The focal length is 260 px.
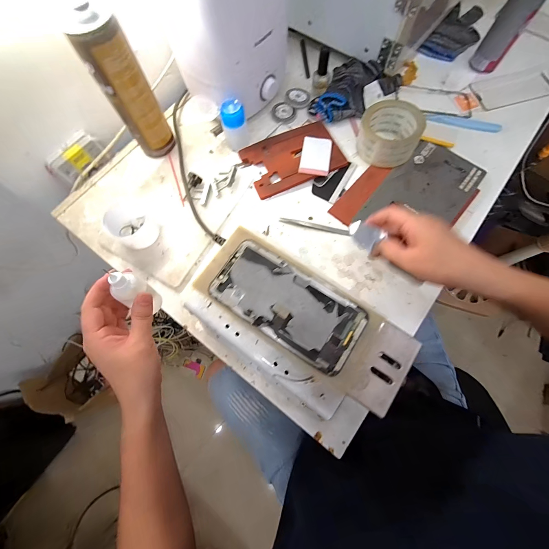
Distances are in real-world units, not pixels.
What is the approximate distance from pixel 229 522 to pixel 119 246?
111.7 cm

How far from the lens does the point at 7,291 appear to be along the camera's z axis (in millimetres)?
656

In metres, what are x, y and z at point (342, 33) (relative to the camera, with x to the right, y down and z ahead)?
(0.129, -0.455, 0.491)

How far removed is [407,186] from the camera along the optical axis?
43.4cm

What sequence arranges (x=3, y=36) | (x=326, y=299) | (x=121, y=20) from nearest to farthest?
1. (x=326, y=299)
2. (x=3, y=36)
3. (x=121, y=20)

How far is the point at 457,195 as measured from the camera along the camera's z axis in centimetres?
42.9

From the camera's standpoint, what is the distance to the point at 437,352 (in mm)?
557

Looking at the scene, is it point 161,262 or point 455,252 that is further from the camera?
point 161,262

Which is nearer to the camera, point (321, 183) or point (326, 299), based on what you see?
point (326, 299)

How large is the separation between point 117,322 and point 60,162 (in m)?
0.303

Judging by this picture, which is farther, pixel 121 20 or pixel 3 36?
pixel 121 20

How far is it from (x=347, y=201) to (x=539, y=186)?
652 millimetres

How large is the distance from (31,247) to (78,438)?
818 mm

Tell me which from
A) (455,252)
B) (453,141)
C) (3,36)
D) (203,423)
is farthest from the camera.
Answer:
(203,423)

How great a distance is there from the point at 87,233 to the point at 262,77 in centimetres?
39.4

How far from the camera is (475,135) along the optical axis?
0.470 m

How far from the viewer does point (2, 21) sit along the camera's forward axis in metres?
0.319

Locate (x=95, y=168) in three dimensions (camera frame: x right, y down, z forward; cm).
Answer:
(-32.2, -19.1, 46.9)

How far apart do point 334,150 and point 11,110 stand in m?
0.489

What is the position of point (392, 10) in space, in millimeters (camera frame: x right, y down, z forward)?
(188, -420, 414)

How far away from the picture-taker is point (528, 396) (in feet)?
3.232

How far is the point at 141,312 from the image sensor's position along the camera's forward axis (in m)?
0.293

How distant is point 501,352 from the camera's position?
3.453 feet
